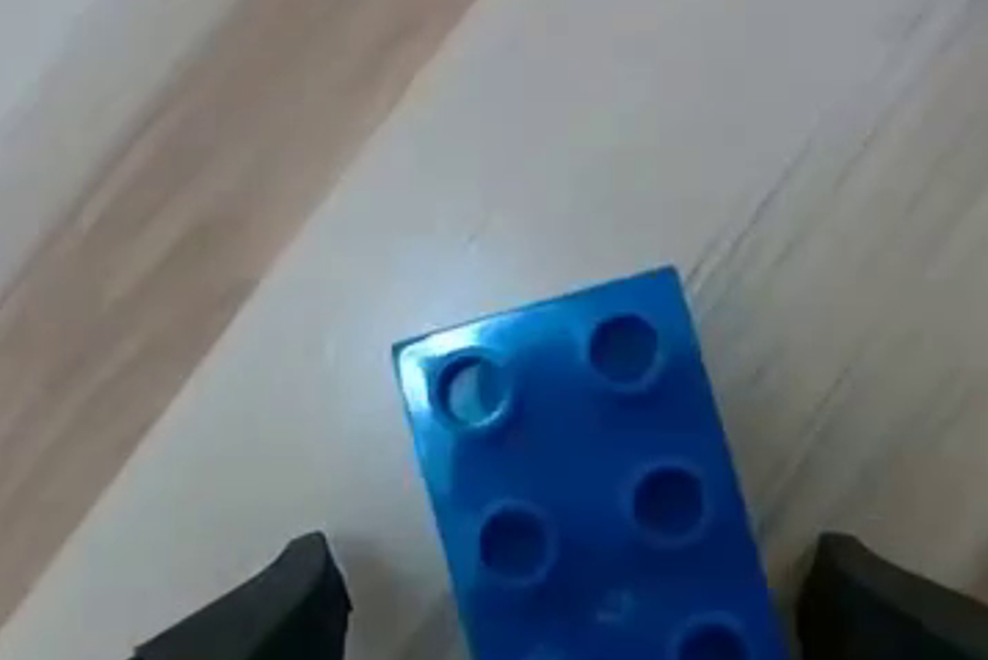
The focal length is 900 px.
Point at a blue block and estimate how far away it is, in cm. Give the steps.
Pixel: (575, 459)
Endpoints: (467, 642), (757, 562)
Size in pixels = sqrt((757 - 467)**2 + (642 - 562)**2) = 301 px
Actual size ~ 2.9 cm
Distance = focal length * actual size / size in pixels = 900 * 2.9 / 301 = 8.7 cm
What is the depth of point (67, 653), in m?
0.113
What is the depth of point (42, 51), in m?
0.115
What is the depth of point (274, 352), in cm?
11.2
